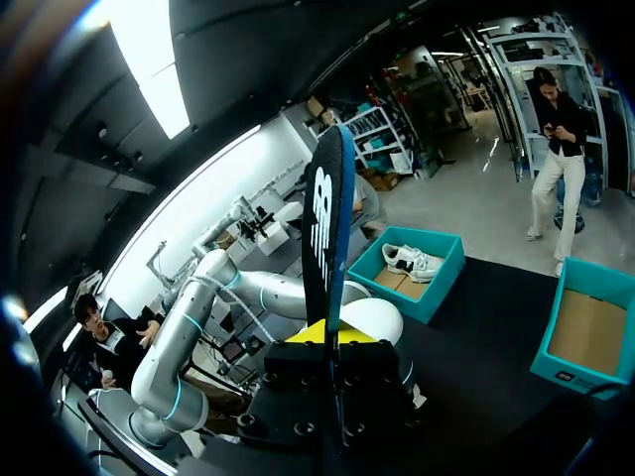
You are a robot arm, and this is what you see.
When you look at this picture and think about how far things are from the camera, which would you say is nearer, the surface at (200, 211) or the surface at (269, 238)? Reply in plain English.
Of the surface at (200, 211) and the surface at (269, 238), the shallower in depth is the surface at (269, 238).
When you look at this picture and think about how far things are from the camera, which would you say is nearer, the surface at (421, 159) or the surface at (224, 334)? Reply in plain English.
Of the surface at (421, 159) and the surface at (224, 334), the shallower in depth is the surface at (224, 334).
When you look at this picture and think about how far things are from the camera, which would you say is nearer, the surface at (206, 152) or the surface at (243, 214)? Reply in plain English.
Of the surface at (206, 152) and the surface at (243, 214), the shallower in depth is the surface at (243, 214).
The surface at (210, 191): more than 6 m from the lens or not? Yes or no?
no
Give the 3D distance separating the surface at (206, 152) and the surface at (243, 214). (in meters) No need to be exact. Reply in plain English.
The surface at (243, 214) lies at a distance from the surface at (206, 152) of about 3.5 m.
Measure how far the surface at (210, 191) and the surface at (421, 159) are from each other. (in meters) No need to be exact. Reply in plain English.
Measured point to point, the surface at (210, 191) and the surface at (421, 159) are 4.2 m apart.
Estimate the distance that separates the surface at (200, 211) and the surface at (269, 238). (in meters) No need to be exact. Reply in plain English.
The distance of the surface at (200, 211) from the surface at (269, 238) is about 3.0 m.
